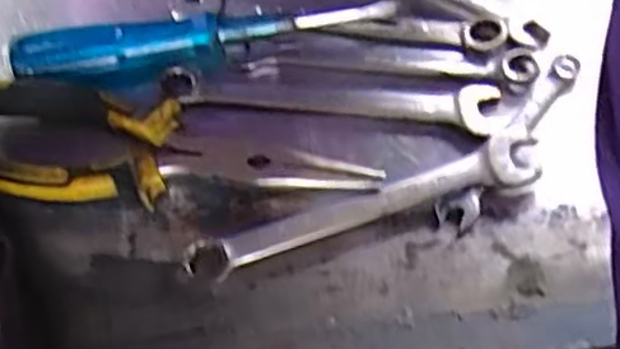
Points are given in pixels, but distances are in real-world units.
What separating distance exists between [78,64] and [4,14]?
0.076 m

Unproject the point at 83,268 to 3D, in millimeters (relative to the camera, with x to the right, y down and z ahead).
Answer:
(-104, 43, 342)

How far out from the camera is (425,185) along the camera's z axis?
1.133 ft

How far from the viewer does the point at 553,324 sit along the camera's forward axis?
1.057ft

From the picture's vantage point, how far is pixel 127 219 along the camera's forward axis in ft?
1.157

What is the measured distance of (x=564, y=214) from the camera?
13.62 inches

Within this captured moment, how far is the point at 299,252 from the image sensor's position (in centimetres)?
34.2

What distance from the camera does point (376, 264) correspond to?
33.9 centimetres

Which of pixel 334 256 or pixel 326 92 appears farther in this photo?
pixel 326 92

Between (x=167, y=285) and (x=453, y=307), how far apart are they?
0.127 metres

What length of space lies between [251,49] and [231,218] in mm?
94

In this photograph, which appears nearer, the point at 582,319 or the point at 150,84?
the point at 582,319

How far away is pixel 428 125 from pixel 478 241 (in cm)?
6.3

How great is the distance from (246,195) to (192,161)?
0.030m

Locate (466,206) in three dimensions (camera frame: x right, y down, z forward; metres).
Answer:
(0.072, 0.015, 0.346)

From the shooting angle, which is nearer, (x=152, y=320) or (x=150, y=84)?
(x=152, y=320)

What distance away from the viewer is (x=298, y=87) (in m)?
0.382

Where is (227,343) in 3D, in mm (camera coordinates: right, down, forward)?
(-36, 73, 325)

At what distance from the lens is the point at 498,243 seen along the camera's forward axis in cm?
34.2

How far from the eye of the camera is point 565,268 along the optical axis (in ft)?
1.104

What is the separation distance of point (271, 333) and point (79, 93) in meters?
0.168
